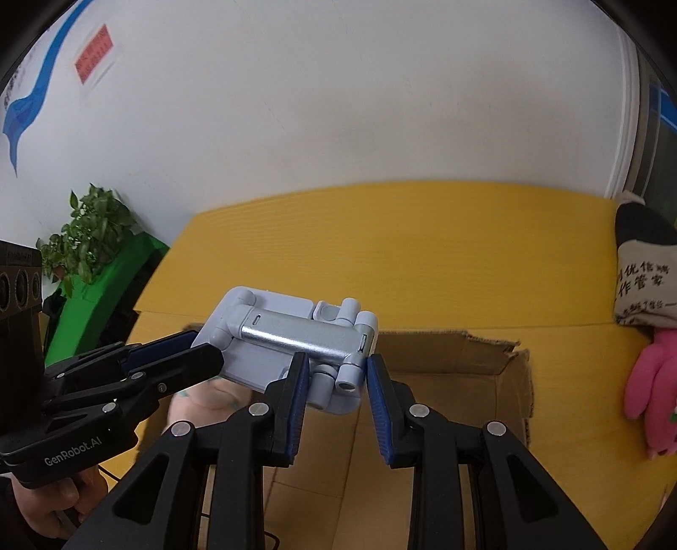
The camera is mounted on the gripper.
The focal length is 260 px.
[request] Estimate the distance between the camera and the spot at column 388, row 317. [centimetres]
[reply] The spot at column 388, row 317 sits about 37.8 centimeters away.
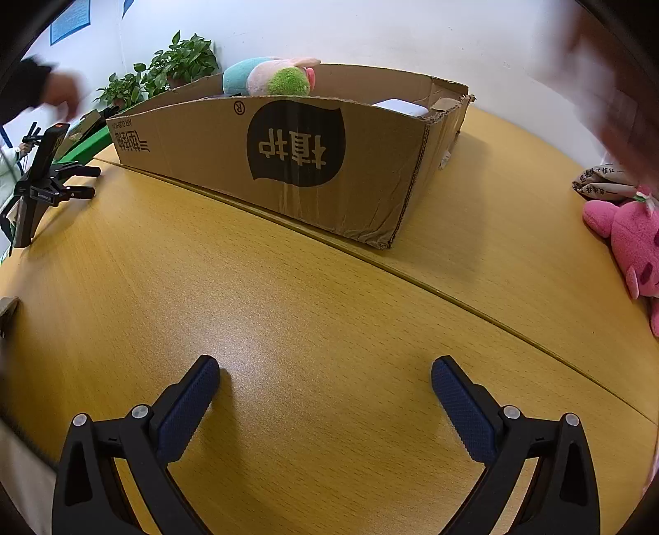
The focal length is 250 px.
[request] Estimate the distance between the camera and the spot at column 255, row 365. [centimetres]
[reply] The spot at column 255, row 365 sits about 11.5 centimeters away.
